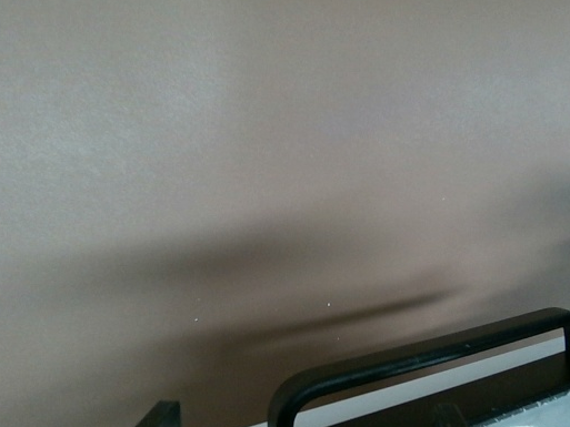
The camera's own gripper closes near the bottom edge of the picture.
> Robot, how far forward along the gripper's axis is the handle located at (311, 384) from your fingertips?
0.009 m.
